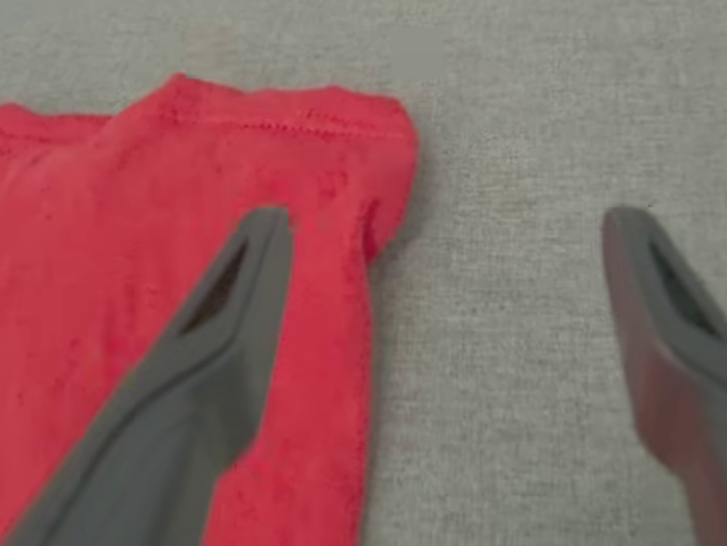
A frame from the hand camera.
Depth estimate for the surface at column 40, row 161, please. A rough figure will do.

259 millimetres.

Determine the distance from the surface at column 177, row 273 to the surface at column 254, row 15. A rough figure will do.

Looks like 102 millimetres.

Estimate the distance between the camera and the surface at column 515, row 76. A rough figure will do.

Approximately 231 millimetres.

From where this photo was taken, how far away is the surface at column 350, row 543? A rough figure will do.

About 185 millimetres.

